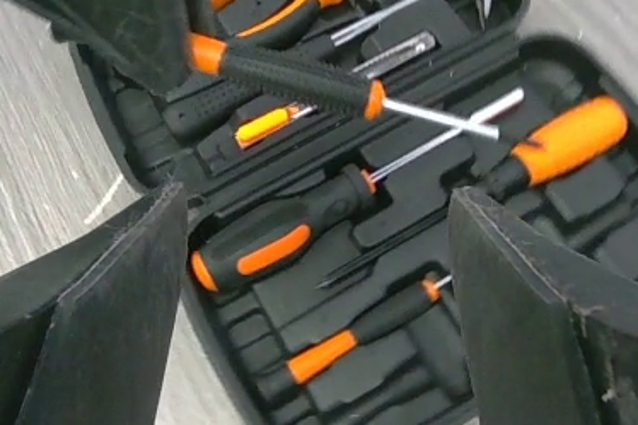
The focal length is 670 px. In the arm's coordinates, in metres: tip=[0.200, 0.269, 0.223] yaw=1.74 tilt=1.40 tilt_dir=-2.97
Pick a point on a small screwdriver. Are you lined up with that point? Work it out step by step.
Small screwdriver: at (411, 299)
Where the gripper would land if it went straight down: (336, 355)
Gap right in the image ≈ 0.036 m
Gap up in the image ≈ 0.025 m
Image right, in the arm's axes = (cos(yaw), sin(yaw)) = (cos(1.74), sin(1.74)) = (-0.168, 0.986)
Image up, in the arm's axes = (-sin(yaw), cos(yaw)) = (-0.986, -0.168)
Move = gap right · image right + gap up · image up = 0.036 · (-0.168, 0.986) + 0.025 · (-0.986, -0.168) = (-0.031, 0.031) m
Goal = tip + move = (0.200, 0.269) + (-0.031, 0.031) = (0.169, 0.300) m
Distance to move = √((-0.031)² + 0.031²) = 0.044 m
Lined up (within 0.02 m)? 0.044 ≥ 0.02, so no
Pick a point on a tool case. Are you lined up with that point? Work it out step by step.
Tool case: at (635, 209)
Where the gripper would land if it went straight down: (336, 355)
Gap right in the image ≈ 0.155 m
Gap up in the image ≈ 0.072 m
Image right, in the arm's axes = (cos(yaw), sin(yaw)) = (cos(1.74), sin(1.74)) = (-0.168, 0.986)
Image up, in the arm's axes = (-sin(yaw), cos(yaw)) = (-0.986, -0.168)
Move = gap right · image right + gap up · image up = 0.155 · (-0.168, 0.986) + 0.072 · (-0.986, -0.168) = (-0.097, 0.141) m
Goal = tip + move = (0.200, 0.269) + (-0.097, 0.141) = (0.103, 0.410) m
Distance to move = √((-0.097)² + 0.141²) = 0.171 m
Lined up (within 0.02 m)? 0.171 ≥ 0.02, so no
